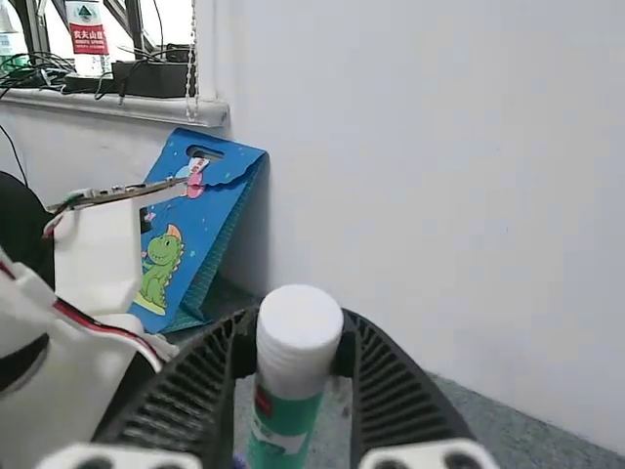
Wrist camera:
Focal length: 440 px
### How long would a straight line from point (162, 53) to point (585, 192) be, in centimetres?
60.9 centimetres

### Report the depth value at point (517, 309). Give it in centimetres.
42.9 centimetres

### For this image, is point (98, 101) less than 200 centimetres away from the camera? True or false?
true

